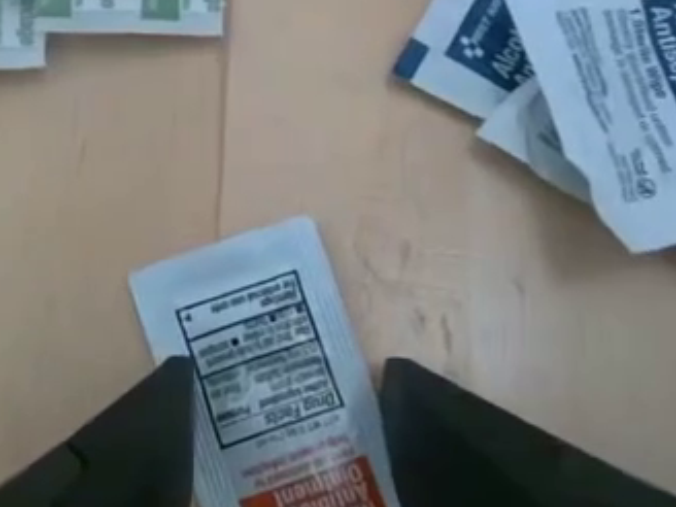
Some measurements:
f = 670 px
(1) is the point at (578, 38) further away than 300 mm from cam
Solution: no
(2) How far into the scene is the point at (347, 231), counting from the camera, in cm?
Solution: About 12.1 cm.
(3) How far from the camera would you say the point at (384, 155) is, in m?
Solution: I'd say 0.125 m.
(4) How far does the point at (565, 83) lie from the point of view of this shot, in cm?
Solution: About 12.2 cm from the camera.
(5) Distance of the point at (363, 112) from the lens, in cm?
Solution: 12.6 cm or so.
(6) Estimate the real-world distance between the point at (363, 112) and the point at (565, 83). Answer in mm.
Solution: It's about 34 mm.
